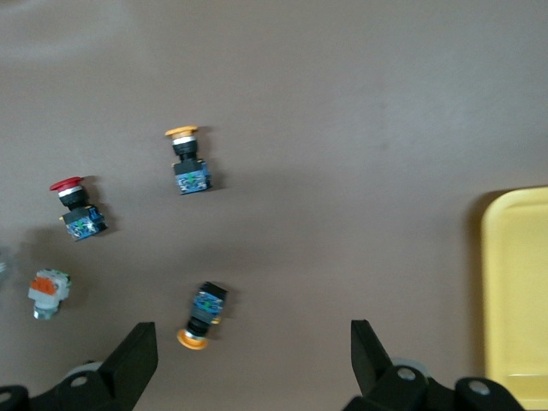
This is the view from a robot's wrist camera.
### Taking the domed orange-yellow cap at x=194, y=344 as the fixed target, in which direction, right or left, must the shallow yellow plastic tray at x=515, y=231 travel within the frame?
left

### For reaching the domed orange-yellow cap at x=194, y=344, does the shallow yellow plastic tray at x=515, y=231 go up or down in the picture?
down

